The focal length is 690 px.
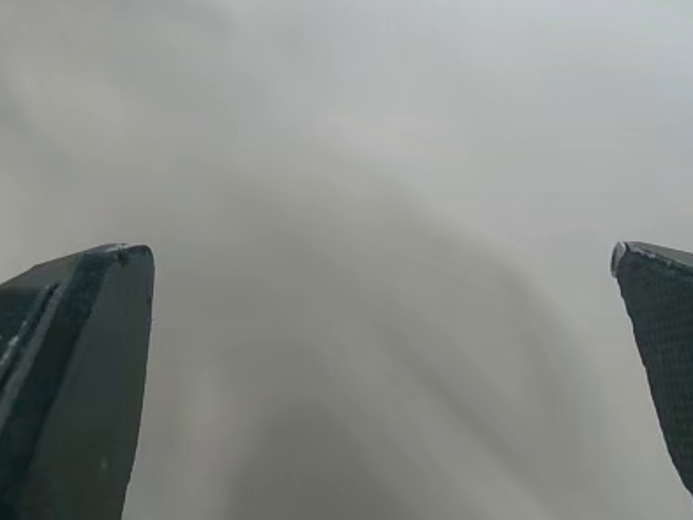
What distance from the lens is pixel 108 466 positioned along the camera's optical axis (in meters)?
0.074

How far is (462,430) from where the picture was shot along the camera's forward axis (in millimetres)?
131

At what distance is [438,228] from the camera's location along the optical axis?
169 mm

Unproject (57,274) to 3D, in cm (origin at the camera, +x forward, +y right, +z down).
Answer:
(7.5, -3.2, 0.2)

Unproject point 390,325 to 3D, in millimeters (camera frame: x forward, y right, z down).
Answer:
(145, 9, 13)

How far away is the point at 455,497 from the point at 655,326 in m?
0.047

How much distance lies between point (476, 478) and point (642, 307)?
0.045 metres

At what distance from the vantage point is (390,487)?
12.0 centimetres

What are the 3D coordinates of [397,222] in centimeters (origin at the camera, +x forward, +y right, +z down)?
(16.8, 1.2, -0.9)

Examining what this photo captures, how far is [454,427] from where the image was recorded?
131 millimetres

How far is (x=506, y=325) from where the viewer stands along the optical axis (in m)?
0.149

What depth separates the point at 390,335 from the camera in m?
0.143

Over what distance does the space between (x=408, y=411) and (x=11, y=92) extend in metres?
0.135

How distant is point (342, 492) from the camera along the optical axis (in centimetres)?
11.8

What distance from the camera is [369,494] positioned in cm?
11.8
